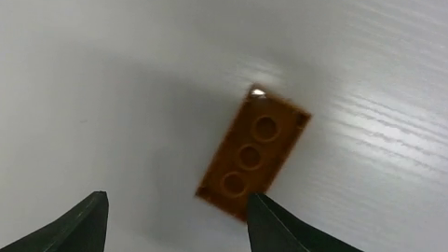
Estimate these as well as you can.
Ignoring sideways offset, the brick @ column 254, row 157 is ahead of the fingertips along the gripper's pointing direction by 3.4 centimetres.
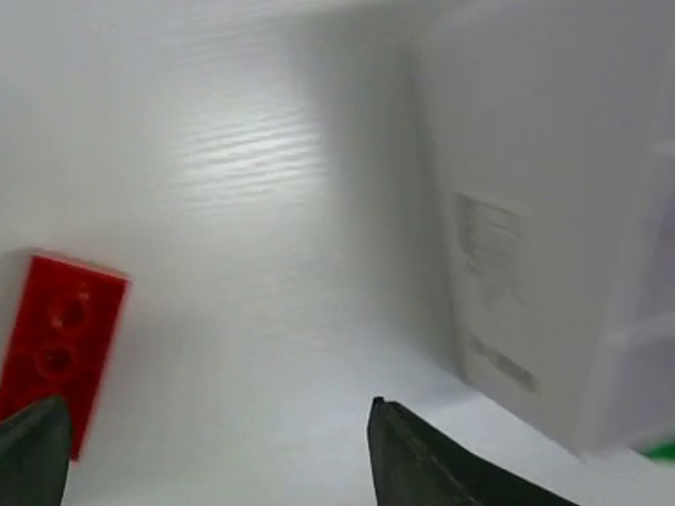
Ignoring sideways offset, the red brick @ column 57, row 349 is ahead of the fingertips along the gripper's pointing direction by 5.8 centimetres.
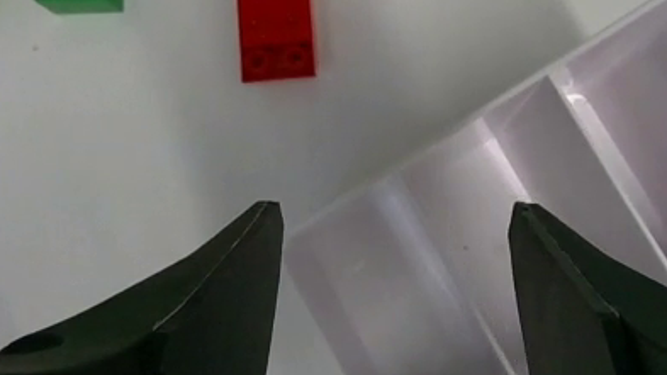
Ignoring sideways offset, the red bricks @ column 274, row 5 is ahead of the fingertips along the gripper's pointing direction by 14.5 centimetres.
